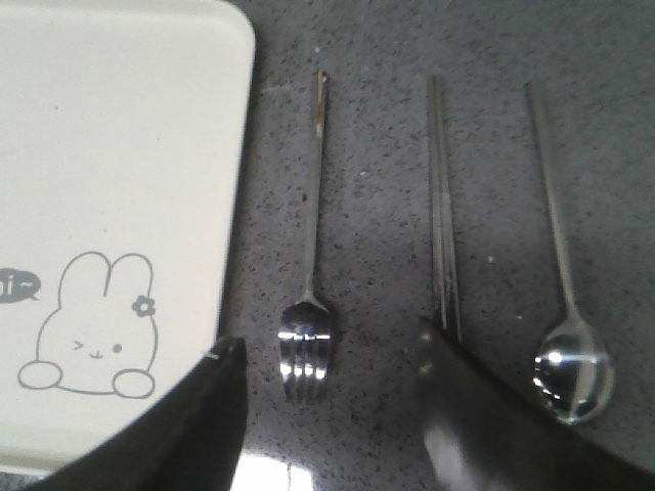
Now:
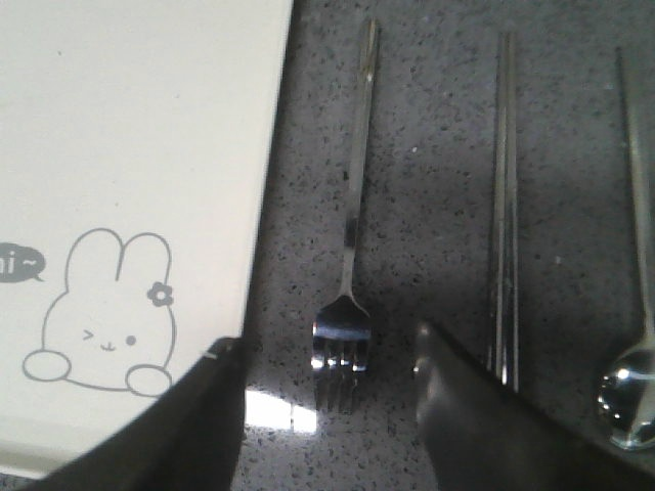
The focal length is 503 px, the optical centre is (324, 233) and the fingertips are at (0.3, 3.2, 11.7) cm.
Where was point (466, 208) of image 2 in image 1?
[409, 219]
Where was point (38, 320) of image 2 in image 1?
[33, 335]
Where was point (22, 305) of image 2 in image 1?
[19, 322]
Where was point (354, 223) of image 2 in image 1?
[314, 235]
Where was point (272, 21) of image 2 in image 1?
[237, 75]
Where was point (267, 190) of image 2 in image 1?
[237, 212]
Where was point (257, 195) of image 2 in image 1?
[228, 217]
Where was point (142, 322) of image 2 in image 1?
[127, 331]
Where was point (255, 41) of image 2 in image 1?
[224, 91]
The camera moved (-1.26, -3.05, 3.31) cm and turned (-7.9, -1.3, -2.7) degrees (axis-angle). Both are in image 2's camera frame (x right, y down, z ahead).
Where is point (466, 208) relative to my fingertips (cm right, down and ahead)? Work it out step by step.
In image 1: (409, 219)
Lens distortion: small
Corrected for the turn = (409, 219) rotated by (7.9, 1.3, 2.7) degrees = (424, 153)
Shift in y = 153 - 208 = -55 px
Pixels from centre = 153 - 233 = -80 px
Depth = (focal length * move down - pixels from centre * move ahead) / shift = (503 * (-3.05) - (-80) * 3.31) / (-55) = (-1534.15 - (-264.8)) / (-55) = -1269.35 / (-55) = 23.1 cm
Right of the camera = (x - centre x) * depth / focal length = (466 - 324) * 23.1 / 503 = 6.5 cm
Down from the camera = (y - centre y) * depth / focal length = (208 - 233) * 23.1 / 503 = -1.1 cm
Offset = (right, down, depth) - fingertips = (6.5, -1.1, 23.1) - (0.3, 3.2, 11.7) = (6.2, -4.3, 11.4) cm
Would the fingertips close on that exact spot? no
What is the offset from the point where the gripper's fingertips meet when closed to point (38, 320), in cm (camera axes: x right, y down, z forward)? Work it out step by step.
In image 1: (33, 335)
Lens distortion: small
Corrected for the turn = (33, 335) rotated by (7.9, 1.3, 2.7) degrees = (50, 250)
Shift in y = 250 - 320 = -70 px
Pixels from centre = 250 - 233 = 17 px
Depth = (focal length * move down - pixels from centre * move ahead) / shift = (503 * (-3.05) - 17 * 3.31) / (-70) = (-1534.15 - 56.27) / (-70) = -1590.42 / (-70) = 22.7 cm
Right of the camera = (x - centre x) * depth / focal length = (38 - 324) * 22.7 / 503 = -12.9 cm
Down from the camera = (y - centre y) * depth / focal length = (320 - 233) * 22.7 / 503 = 3.9 cm
Offset = (right, down, depth) - fingertips = (-12.9, 3.9, 22.7) - (0.3, 3.2, 11.7) = (-13.2, 0.7, 11.0) cm
Would the fingertips close on that exact spot? no
